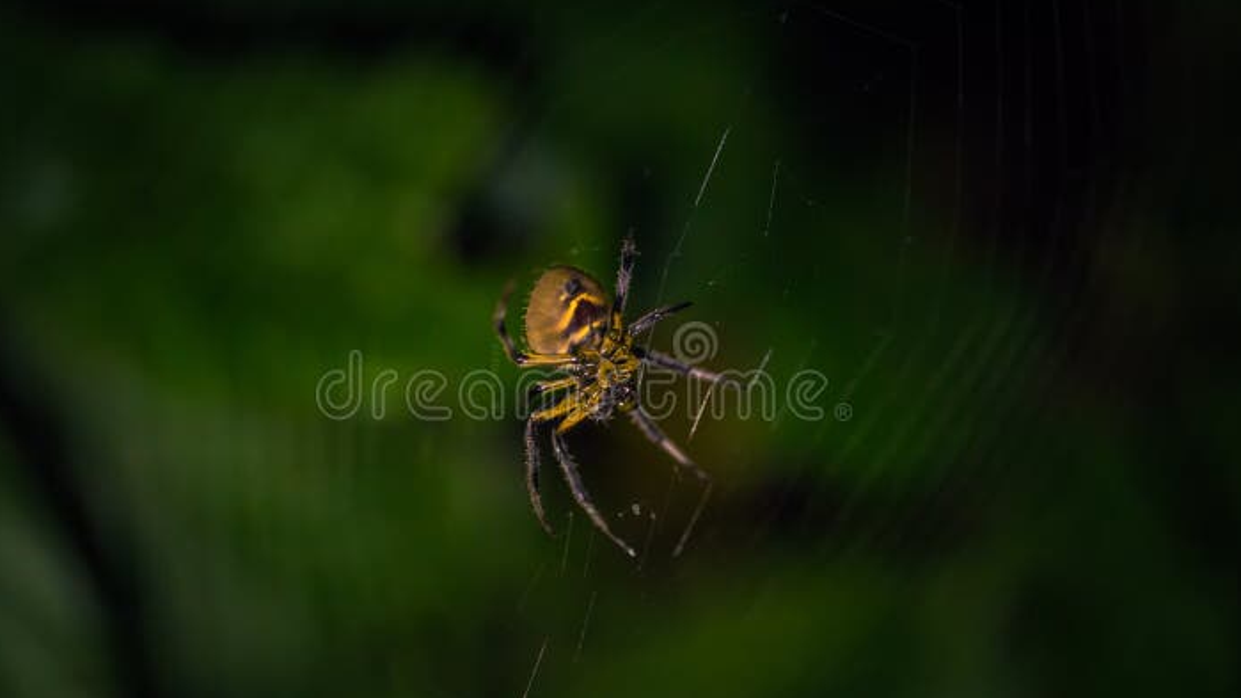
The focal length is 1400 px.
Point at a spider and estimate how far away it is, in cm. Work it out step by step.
Location: (588, 370)
Opposite edges: (577, 270), (624, 551)
Apparent size = sqrt((624 - 577)^2 + (551 - 270)^2) = 285 px
Actual size ≈ 2.3 cm
Distance from the camera = focal length * actual size / apparent size = 1400 * 2.3 / 285 = 11.3 cm
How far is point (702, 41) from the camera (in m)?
0.104
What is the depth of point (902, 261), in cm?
10.7
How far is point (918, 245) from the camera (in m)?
0.108
